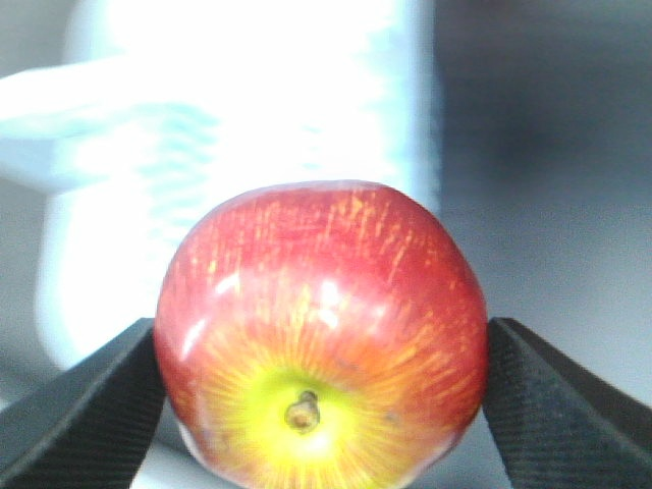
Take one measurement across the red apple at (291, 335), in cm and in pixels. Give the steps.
Actual span ~ 7.1 cm
Edges: (154, 335), (486, 335)
Span in pixels = 486 - 154 = 332 px
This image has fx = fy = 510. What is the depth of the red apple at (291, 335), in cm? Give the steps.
Distance = focal length * actual span / span in pixels = 510 * 7.1 / 332 = 10.9 cm
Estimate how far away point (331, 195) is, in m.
0.121
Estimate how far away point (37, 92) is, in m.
0.292
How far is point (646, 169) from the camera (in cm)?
34.2
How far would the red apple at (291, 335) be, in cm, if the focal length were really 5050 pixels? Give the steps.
Distance = focal length * actual span / span in pixels = 5050 * 7.1 / 332 = 108.0 cm
